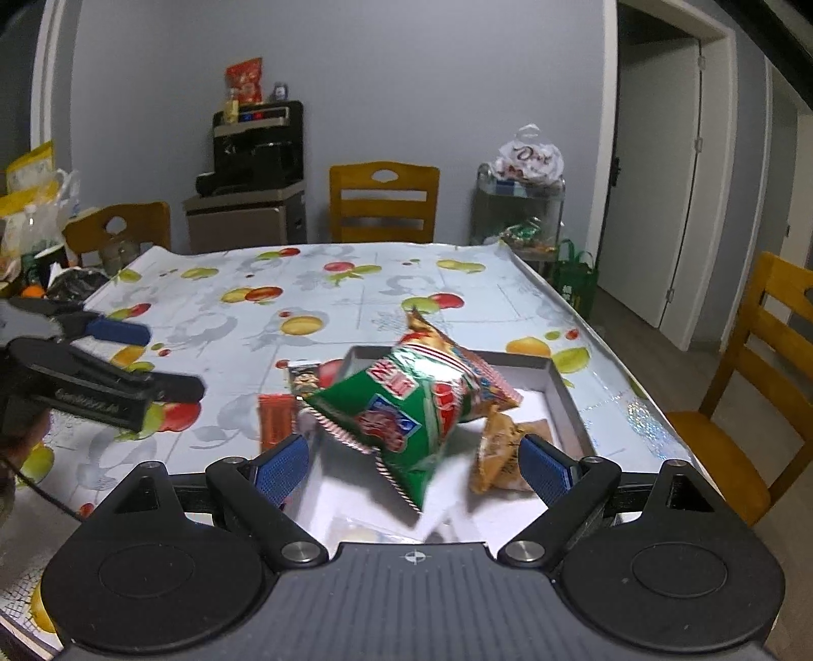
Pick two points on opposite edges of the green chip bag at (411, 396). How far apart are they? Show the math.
Actual size ~ 8.7 cm
Endpoints: (364, 451), (449, 354)
Apparent size = sqrt((449 - 364)**2 + (451 - 354)**2) = 129 px
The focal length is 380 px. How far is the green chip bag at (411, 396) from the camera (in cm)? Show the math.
Distance = focal length * actual size / apparent size = 380 * 8.7 / 129 = 25.6 cm
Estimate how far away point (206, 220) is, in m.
1.152
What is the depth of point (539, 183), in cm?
127.5
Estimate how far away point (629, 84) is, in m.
1.929
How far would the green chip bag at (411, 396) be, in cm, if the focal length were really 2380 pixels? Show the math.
Distance = focal length * actual size / apparent size = 2380 * 8.7 / 129 = 160.5 cm
